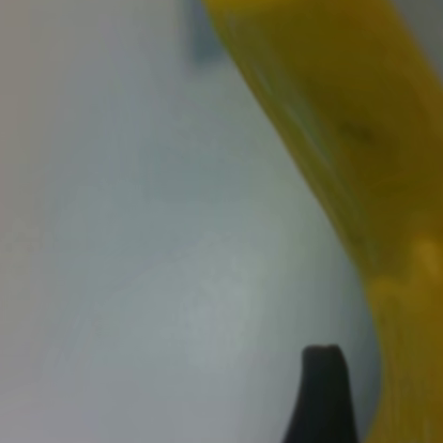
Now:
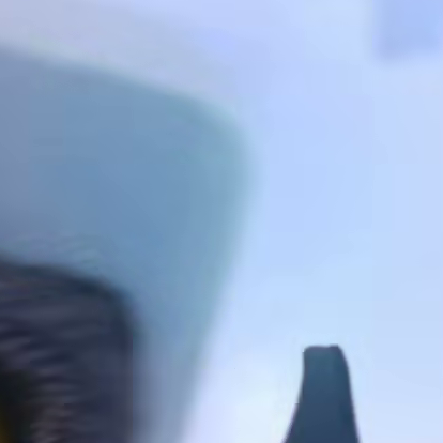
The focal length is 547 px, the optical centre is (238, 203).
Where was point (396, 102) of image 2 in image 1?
out of view
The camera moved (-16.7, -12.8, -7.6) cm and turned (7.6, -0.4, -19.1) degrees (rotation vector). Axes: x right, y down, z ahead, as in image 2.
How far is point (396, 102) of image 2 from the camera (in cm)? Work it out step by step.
Match in image 1: out of view, so can't triangulate
Depth ≈ 25.7 cm
